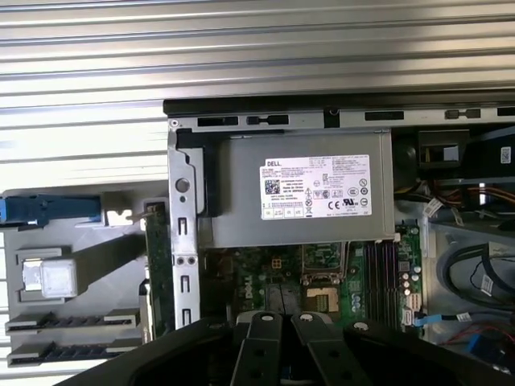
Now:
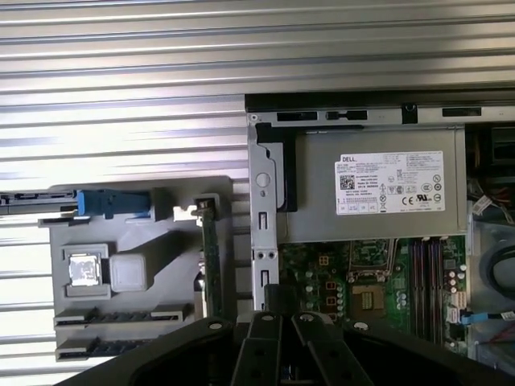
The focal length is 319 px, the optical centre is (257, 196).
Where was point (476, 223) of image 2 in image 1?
[431, 225]
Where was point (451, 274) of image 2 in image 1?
[405, 276]
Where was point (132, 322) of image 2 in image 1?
[85, 326]
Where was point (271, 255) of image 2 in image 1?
[191, 260]
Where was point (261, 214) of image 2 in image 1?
[180, 219]
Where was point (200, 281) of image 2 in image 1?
[147, 285]
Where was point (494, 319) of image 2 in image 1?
[450, 320]
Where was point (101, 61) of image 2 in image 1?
[55, 65]
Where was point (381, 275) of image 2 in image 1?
[336, 278]
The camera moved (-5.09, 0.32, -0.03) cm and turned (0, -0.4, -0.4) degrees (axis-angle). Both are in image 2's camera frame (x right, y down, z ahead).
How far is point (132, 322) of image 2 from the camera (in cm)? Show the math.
Same point in image 1: (85, 326)
Lens distortion: small
Corrected for the turn = (85, 326) rotated by (0, 0.4, 0.4) degrees = (87, 324)
Disparity in x = 87 - 132 = -45 px
Pixels from centre = 87 - 257 = -170 px
Depth = (focal length * move right - pixels from centre * move ahead) / disparity = (319 * (-5.09) - (-170) * (-0.03)) / (-45) = (-1623.71 - 5.1) / (-45) = -1628.81 / (-45) = 36.2 cm
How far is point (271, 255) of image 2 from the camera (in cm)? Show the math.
Same point in image 1: (191, 260)
Lens distortion: small
Corrected for the turn = (191, 260) rotated by (0, 0.4, 0.4) degrees = (193, 259)
Disparity in x = 193 - 271 = -78 px
Pixels from centre = 193 - 257 = -64 px
Depth = (focal length * move right - pixels from centre * move ahead) / disparity = (319 * (-5.09) - (-64) * (-0.03)) / (-78) = (-1623.71 - 1.92) / (-78) = -1625.63 / (-78) = 20.8 cm
